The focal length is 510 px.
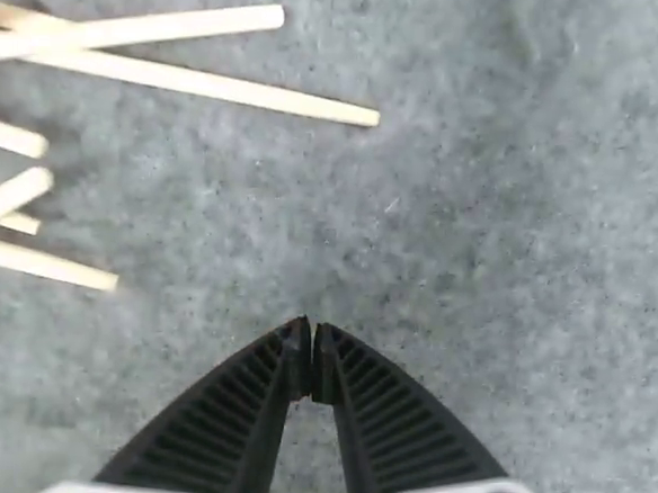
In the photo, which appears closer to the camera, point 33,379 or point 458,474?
point 458,474

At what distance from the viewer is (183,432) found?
0.089 meters

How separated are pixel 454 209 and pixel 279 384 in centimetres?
6.9

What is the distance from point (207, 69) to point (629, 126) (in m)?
0.119

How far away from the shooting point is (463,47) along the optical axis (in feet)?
0.455

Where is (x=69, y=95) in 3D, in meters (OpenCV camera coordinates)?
(-0.063, -0.037, 0.125)

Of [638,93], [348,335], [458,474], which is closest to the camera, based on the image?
[458,474]

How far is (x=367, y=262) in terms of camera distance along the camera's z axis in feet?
0.454

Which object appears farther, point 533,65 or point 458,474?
point 533,65

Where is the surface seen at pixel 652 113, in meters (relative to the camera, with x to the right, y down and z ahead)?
(0.094, -0.039, 0.148)

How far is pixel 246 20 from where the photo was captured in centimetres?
12.9

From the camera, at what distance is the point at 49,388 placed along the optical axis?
128 millimetres

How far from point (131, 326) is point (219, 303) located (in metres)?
0.022

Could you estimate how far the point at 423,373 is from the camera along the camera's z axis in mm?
143

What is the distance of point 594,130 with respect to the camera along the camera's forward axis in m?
0.146

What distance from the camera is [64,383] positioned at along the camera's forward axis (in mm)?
129

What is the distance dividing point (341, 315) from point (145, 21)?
8.8 centimetres

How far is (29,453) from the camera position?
128mm

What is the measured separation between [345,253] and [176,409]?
0.198ft

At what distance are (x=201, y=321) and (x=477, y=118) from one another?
9.2 cm

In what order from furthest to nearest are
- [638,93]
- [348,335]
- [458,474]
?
[638,93]
[348,335]
[458,474]

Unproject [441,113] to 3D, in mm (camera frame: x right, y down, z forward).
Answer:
(30, -36, 139)

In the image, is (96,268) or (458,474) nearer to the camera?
(458,474)
